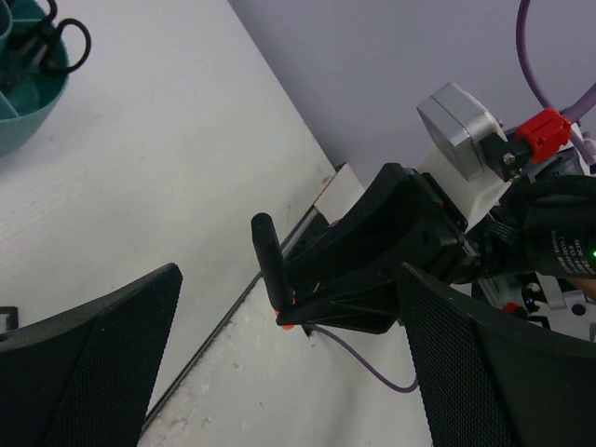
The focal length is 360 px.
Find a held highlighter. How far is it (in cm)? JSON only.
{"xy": [267, 264], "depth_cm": 21.3}
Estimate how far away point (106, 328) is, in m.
0.093
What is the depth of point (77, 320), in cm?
8.6
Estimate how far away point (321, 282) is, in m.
0.247
